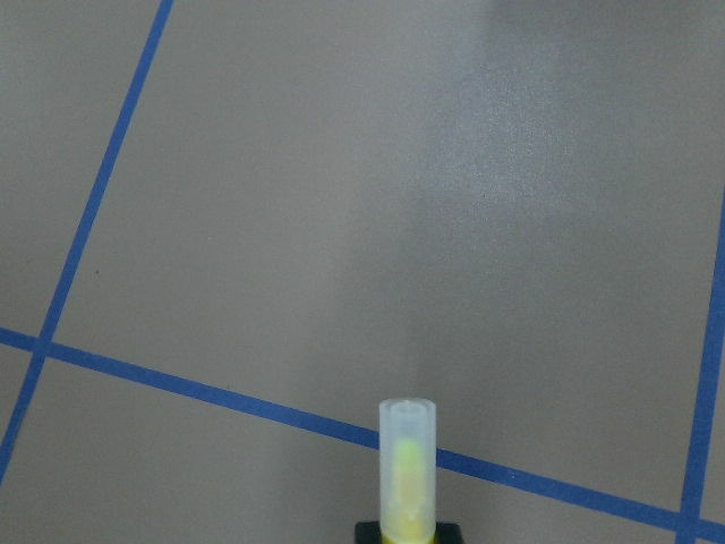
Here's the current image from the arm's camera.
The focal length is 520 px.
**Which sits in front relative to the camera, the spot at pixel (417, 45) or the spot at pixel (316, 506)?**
The spot at pixel (316, 506)

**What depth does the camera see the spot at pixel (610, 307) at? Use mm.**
304 mm

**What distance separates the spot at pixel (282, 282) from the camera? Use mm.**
334 mm

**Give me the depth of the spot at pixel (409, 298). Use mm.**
321 mm

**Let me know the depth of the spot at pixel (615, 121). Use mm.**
324 mm

